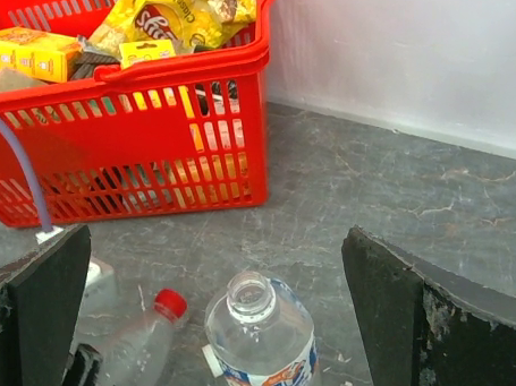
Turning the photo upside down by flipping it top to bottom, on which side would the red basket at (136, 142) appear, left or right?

left

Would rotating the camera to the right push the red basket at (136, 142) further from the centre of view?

yes

